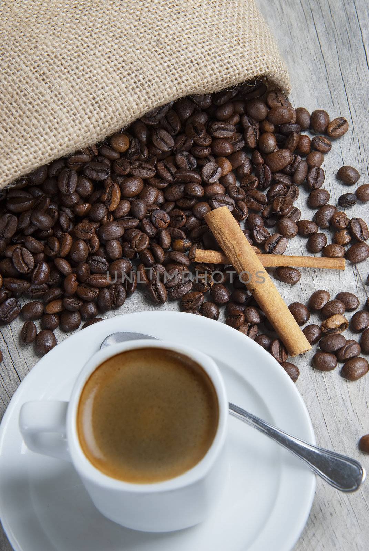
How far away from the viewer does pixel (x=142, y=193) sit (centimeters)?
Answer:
40.4 cm
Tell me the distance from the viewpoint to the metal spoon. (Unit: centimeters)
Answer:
28.5 cm
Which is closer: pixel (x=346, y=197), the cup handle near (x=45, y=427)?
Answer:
The cup handle near (x=45, y=427)
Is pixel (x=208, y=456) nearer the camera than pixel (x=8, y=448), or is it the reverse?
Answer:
Pixel (x=208, y=456)
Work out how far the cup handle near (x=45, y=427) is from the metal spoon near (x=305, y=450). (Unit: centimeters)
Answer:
10.4 cm
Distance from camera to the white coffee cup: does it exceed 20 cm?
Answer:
Yes
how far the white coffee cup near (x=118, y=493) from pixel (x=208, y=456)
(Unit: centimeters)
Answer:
3.2 cm
